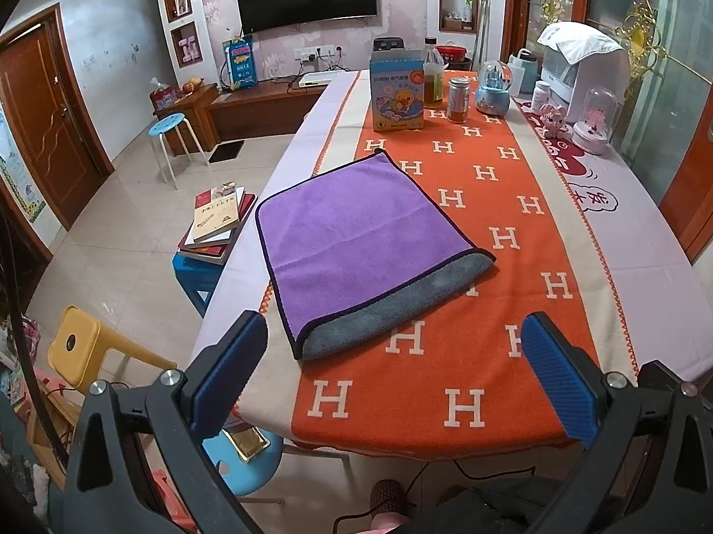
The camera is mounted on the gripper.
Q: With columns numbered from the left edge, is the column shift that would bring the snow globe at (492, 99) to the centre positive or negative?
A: negative
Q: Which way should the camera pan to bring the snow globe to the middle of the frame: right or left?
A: right
